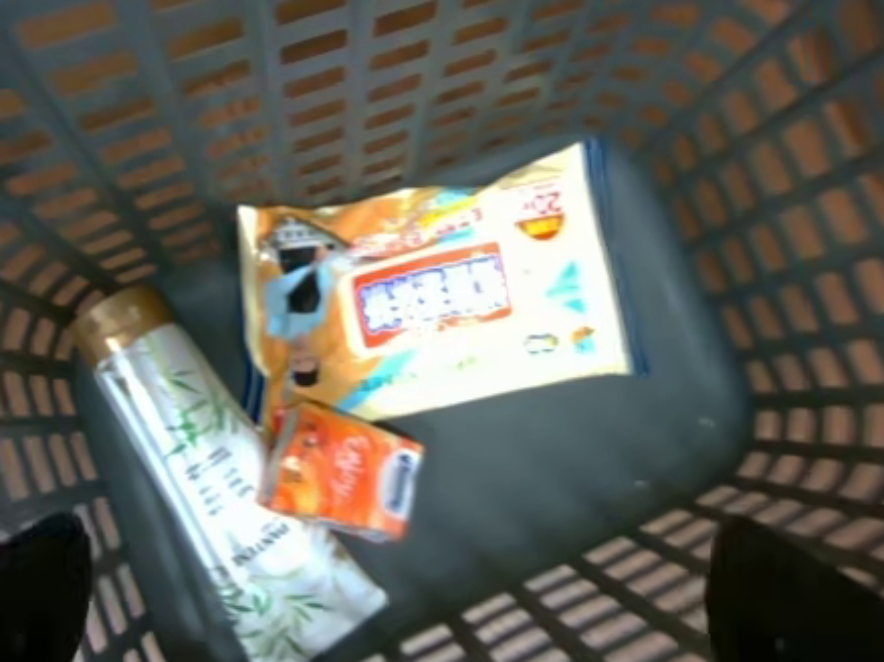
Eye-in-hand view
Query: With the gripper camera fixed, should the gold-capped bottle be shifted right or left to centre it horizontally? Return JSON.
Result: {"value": "right"}
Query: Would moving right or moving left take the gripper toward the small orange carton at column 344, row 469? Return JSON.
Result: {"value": "left"}
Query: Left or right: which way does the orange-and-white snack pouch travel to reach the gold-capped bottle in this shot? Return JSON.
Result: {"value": "left"}
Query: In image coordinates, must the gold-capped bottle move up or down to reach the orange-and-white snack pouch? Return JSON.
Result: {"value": "up"}
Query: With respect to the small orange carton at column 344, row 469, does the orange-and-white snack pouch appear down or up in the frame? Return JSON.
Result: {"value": "up"}
